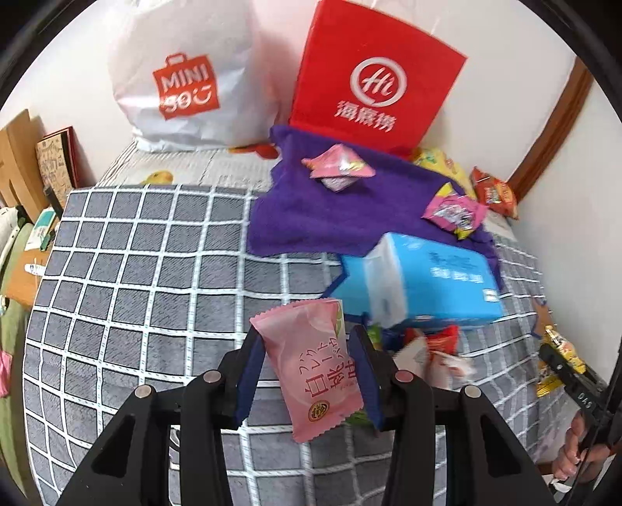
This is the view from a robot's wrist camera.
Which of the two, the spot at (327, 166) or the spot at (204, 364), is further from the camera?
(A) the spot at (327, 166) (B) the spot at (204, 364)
(A)
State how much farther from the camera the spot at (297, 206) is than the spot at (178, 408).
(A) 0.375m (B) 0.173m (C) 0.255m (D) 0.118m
(B)
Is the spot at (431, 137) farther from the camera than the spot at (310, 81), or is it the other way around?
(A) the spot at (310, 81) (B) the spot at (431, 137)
(B)
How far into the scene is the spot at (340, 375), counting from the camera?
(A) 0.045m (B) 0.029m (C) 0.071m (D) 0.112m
(D)
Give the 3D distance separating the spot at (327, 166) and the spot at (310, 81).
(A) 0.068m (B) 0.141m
(B)
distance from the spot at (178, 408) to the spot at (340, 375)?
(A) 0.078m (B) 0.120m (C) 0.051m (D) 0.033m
(A)
